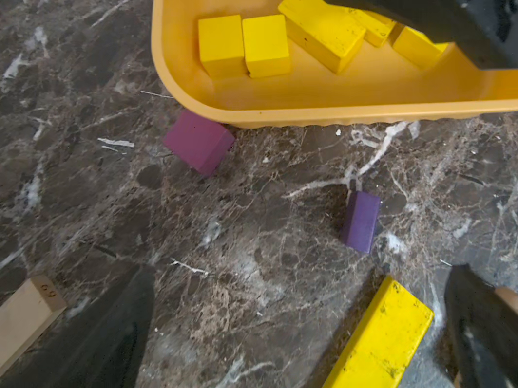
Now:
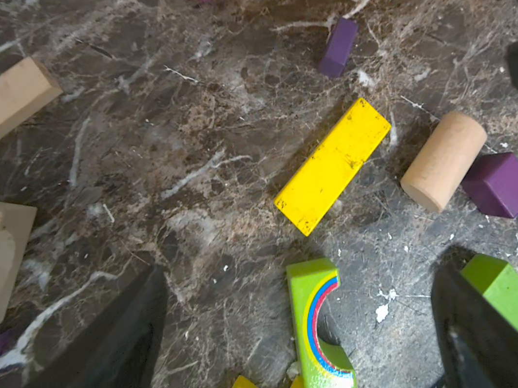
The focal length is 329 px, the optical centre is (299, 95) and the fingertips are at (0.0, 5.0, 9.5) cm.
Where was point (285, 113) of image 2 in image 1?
[307, 301]
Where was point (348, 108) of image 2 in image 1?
[380, 290]
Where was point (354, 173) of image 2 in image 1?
[397, 380]
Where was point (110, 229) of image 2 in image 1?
out of view
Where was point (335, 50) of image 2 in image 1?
[359, 231]
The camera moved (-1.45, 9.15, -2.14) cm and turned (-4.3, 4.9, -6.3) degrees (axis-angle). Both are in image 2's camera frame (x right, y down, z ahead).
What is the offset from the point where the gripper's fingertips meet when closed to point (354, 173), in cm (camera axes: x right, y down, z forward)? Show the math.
Match in image 1: (397, 380)
Lens distortion: small
Corrected for the turn = (397, 380) rotated by (4.3, -4.9, 6.3) degrees = (334, 342)
Shift in y = 342 − 173 = 169 px
Pixels from centre = 342 − 95 = 247 px
Depth = (focal length × move down − pixels from centre × move ahead) / shift = (329 × 9.15 − 247 × (-2.14)) / 169 = (3010.35 − (-528.58)) / 169 = 3538.93 / 169 = 20.9 cm
Right of the camera ≈ 3.5 cm
Down from the camera ≈ 4.6 cm
From the fingertips = (right, down, depth) − fingertips = (3.5, 4.6, 20.9) − (0.0, 5.0, 9.5) = (3.5, -0.4, 11.4) cm
Between the fingers? no
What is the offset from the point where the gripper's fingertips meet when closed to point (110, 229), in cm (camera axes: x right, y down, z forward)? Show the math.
Match in image 1: out of view, so can't triangulate
Depth ≈ 20.4 cm
Right of the camera ≈ -11.7 cm
Down from the camera ≈ 7.8 cm
From the fingertips = (right, down, depth) − fingertips = (-11.7, 7.8, 20.4) − (0.0, 5.0, 9.5) = (-11.7, 2.8, 10.9) cm
Between the fingers? no
